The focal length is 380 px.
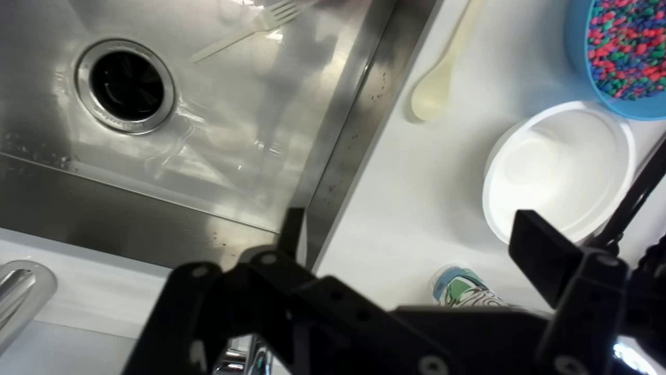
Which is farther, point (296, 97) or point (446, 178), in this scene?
point (296, 97)

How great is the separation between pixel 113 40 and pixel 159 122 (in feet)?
0.35

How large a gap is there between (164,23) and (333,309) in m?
0.49

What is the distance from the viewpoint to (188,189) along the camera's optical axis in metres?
0.55

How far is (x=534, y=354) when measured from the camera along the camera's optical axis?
0.08m

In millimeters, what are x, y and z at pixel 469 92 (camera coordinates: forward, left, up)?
(374, -130, 94)

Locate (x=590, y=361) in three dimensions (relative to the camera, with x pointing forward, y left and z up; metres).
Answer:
(0.070, -0.047, -0.032)

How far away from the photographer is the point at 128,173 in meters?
0.53

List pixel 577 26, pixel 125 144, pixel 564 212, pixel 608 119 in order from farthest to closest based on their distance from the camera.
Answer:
pixel 125 144, pixel 564 212, pixel 608 119, pixel 577 26

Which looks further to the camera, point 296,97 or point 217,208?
point 217,208

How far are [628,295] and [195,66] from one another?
0.50 meters

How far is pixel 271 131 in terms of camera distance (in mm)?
538

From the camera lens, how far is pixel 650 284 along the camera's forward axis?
112 mm

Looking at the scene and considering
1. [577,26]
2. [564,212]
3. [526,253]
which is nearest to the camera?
[526,253]

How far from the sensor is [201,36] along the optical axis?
0.47 m

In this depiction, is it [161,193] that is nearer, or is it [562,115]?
[562,115]

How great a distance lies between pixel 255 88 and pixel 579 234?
0.42 meters

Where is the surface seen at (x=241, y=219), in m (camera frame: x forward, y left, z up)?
(0.584, 0.144, -0.046)

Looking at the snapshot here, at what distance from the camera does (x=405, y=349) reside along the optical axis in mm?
72

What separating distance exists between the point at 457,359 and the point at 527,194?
0.40 meters

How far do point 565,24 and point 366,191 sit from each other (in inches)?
9.54

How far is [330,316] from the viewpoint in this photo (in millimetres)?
84

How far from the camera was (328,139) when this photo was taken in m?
0.55
